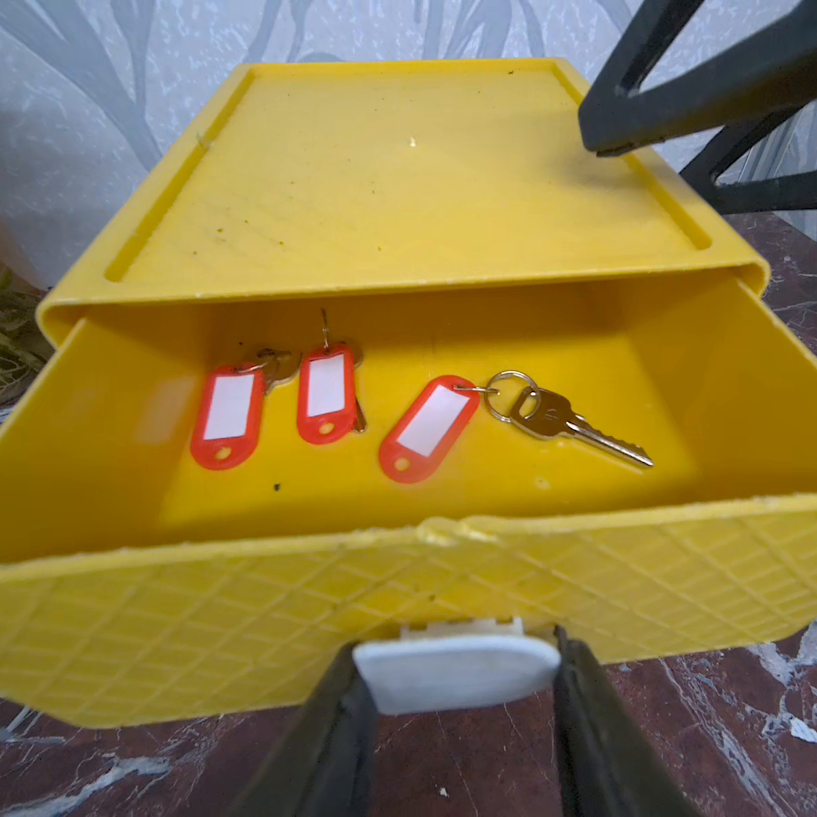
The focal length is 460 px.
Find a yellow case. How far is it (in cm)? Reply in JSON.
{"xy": [122, 585], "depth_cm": 7.2}
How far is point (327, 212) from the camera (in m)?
0.147
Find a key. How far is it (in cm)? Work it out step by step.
Pixel: (554, 421)
Edges: (514, 403), (643, 450)
Apparent size = √((643 - 514)² + (450 - 403)²) = 137 px
Actual size ≈ 4.9 cm
Depth = focal length × actual size / apparent size = 460 × 4.9 / 137 = 16.5 cm
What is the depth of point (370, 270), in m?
0.127
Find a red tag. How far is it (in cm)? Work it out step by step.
Pixel: (418, 444)
Edges: (407, 412), (451, 446)
Apparent size = √((451 - 407)² + (446 - 412)²) = 56 px
Actual size ≈ 2.2 cm
Depth = focal length × actual size / apparent size = 460 × 2.2 / 56 = 18.1 cm
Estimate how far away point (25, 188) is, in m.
0.476
